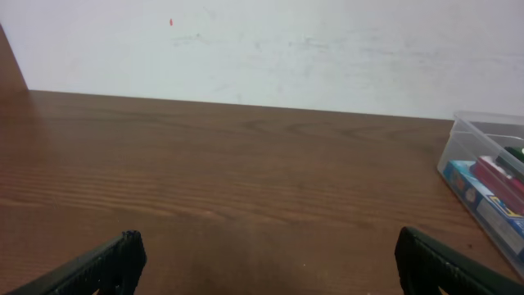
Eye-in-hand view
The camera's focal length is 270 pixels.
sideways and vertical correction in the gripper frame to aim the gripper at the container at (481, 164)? 29.9 cm to the right, 10.8 cm down
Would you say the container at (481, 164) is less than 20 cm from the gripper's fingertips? no
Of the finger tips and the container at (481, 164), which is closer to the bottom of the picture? the finger tips
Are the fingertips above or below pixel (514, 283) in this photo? above
